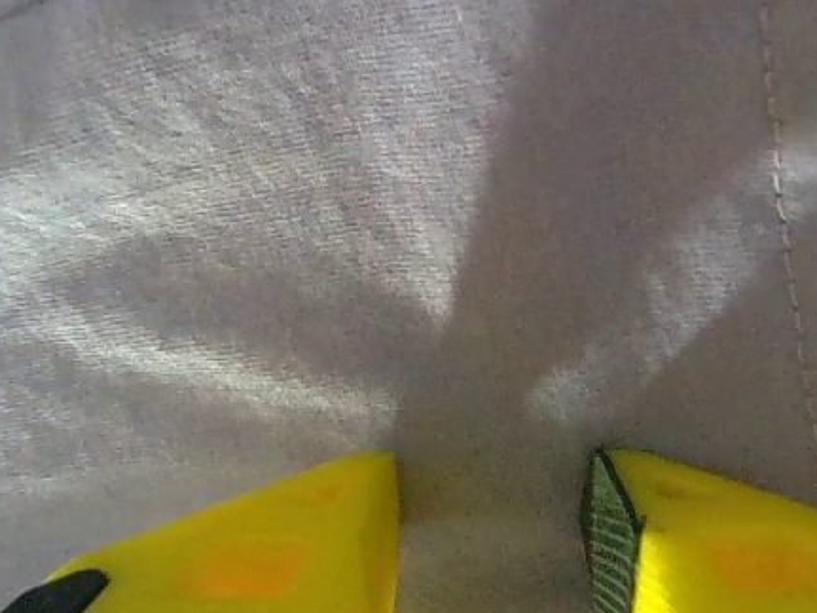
### does the cloth @ (480,112) fall within 10 cm of gripper tips
True or false?
True.

